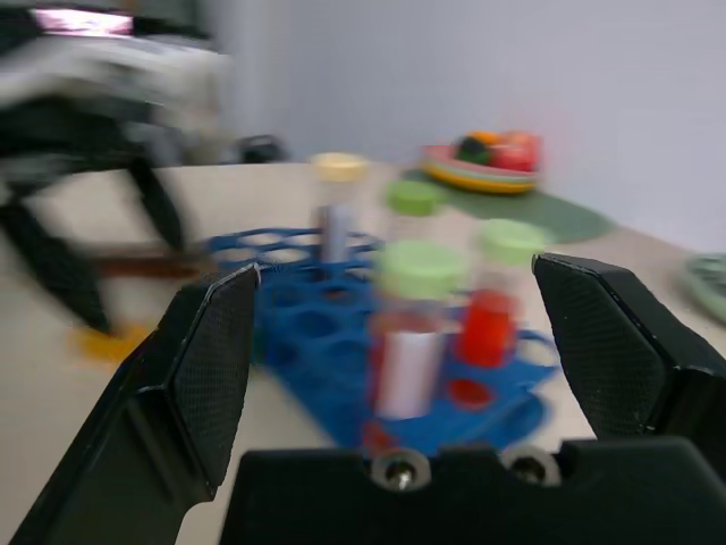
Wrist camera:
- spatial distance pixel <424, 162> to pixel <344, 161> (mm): 406
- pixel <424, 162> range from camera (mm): 677
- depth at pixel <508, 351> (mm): 235
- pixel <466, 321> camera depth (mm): 229
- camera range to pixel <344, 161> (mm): 297
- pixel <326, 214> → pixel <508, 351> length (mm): 151
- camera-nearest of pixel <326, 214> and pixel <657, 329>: pixel <657, 329>
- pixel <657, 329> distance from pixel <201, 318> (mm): 70
